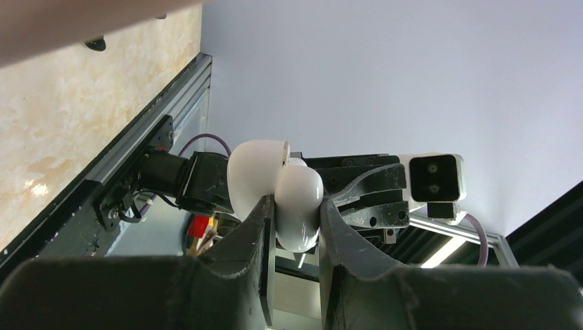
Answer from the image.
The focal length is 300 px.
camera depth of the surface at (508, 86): 597 mm.
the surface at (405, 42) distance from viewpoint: 572 mm.
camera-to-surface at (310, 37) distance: 591 mm.
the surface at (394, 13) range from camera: 541 mm.
